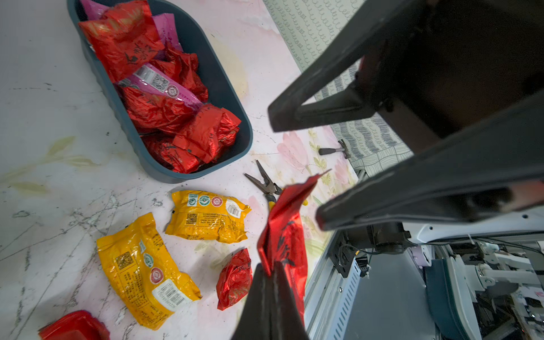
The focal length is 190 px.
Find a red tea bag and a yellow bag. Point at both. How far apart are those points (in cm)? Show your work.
Red tea bag: at (233, 286), depth ~ 23.8 cm
Yellow bag: at (150, 285), depth ~ 18.6 cm
Gap across the image ~ 7.8 cm
Depth gap = 23.8 - 18.6 = 5.2 cm
Distance = sqrt(gap across the image**2 + depth gap**2) = sqrt(7.8**2 + 5.2**2) = 9.4 cm
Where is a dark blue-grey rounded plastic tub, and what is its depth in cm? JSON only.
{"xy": [223, 98], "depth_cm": 32.0}
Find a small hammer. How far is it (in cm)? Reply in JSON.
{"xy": [325, 150], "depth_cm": 56.1}
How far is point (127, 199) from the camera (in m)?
0.23
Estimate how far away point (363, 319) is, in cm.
42.7
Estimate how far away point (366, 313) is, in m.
0.44
